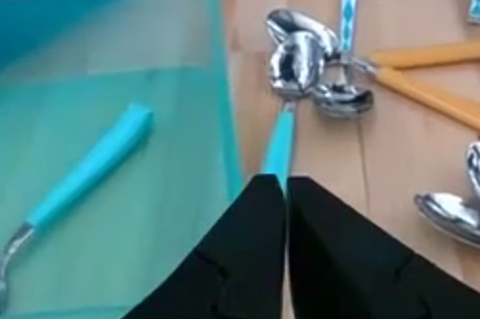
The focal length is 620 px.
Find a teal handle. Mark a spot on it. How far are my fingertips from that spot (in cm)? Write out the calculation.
Where the fingertips would meet: at (281, 204), depth ≈ 11.0 cm
Teal handle: at (123, 138), depth ≈ 39.5 cm
Ahead = object depth - fingertip depth = 39.5 - 11.0 = 28.5 cm
Right of the fingertips ≈ -7.4 cm
Down from the fingertips ≈ 0.8 cm
Total distance = √(ahead² + right² + down²) = √(28.5² + (-7.4)² + 0.8²) = 29.5 cm
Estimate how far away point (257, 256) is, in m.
0.07
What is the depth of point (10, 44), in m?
0.45
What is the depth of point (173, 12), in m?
0.44
